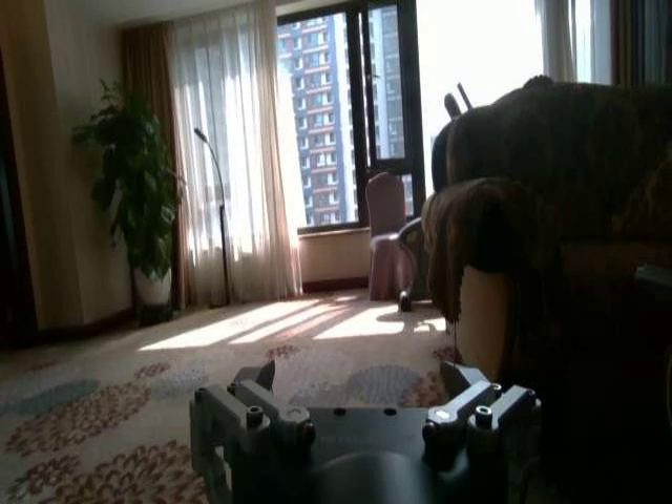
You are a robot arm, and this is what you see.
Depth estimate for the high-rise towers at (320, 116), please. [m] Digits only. 3.73
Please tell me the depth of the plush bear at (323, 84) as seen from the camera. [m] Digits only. Not in the image
